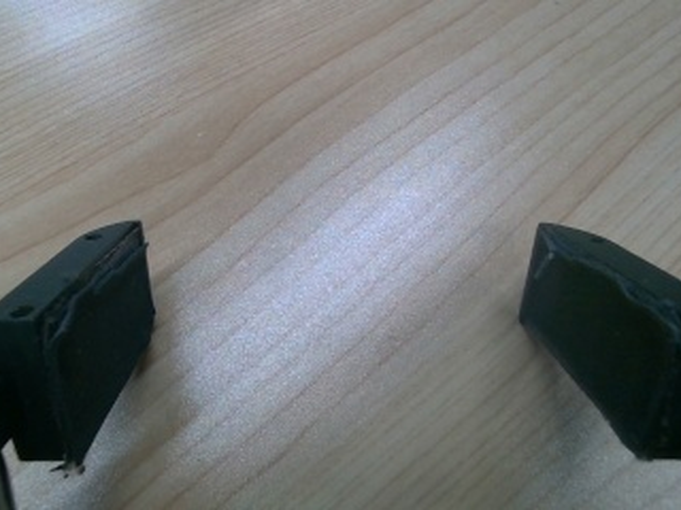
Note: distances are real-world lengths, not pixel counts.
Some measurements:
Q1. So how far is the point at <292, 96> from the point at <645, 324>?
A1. approximately 10.1 centimeters

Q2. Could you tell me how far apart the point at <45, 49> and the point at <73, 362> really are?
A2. approximately 11.3 centimeters

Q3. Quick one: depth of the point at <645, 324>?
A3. approximately 6.3 centimeters

